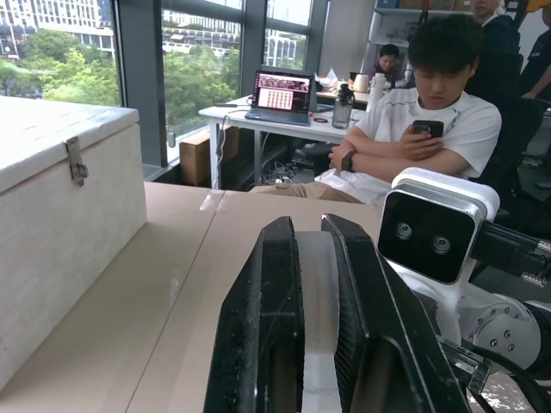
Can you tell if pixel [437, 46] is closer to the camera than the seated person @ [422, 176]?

No.

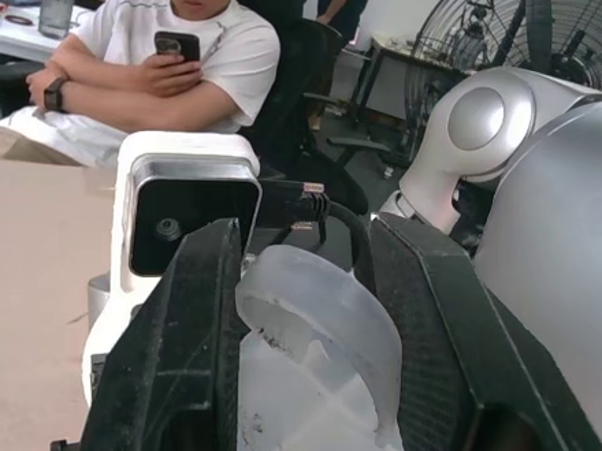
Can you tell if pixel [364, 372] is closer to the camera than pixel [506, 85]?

Yes.

